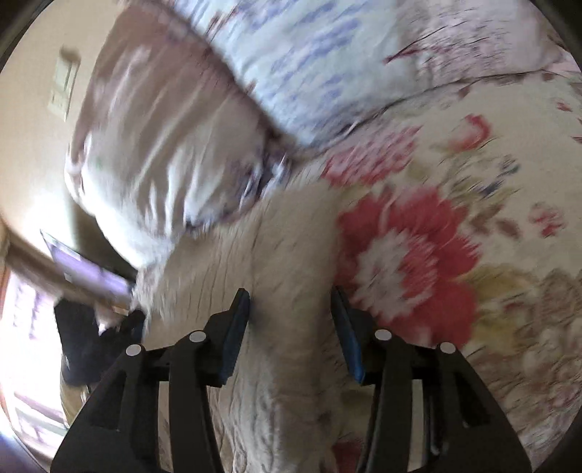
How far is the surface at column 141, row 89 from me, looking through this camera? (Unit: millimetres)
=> Roughly 182 mm.
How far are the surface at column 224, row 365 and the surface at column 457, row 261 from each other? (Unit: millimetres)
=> Roughly 127 mm.
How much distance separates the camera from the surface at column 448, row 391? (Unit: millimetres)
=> Roughly 44 mm.
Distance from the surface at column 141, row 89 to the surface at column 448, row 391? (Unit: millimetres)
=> Roughly 352 mm.
